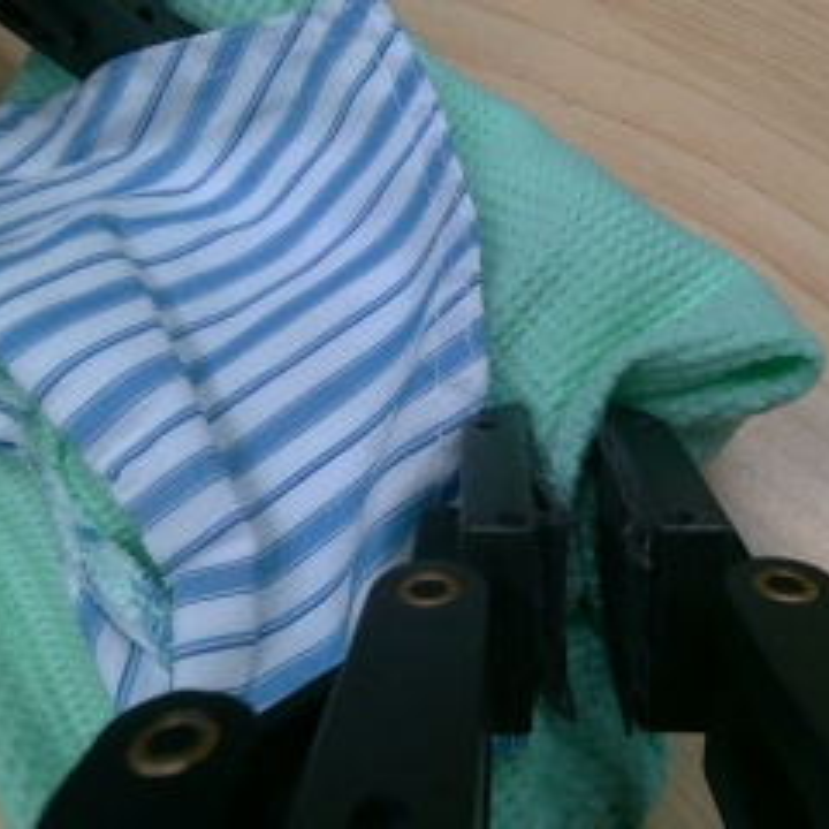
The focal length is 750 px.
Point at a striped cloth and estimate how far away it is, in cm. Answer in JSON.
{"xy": [164, 278], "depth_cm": 12.5}
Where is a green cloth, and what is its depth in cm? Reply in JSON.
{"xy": [637, 319], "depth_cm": 9.4}
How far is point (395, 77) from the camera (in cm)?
11.9
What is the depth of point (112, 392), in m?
0.10
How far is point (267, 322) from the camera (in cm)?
11.9
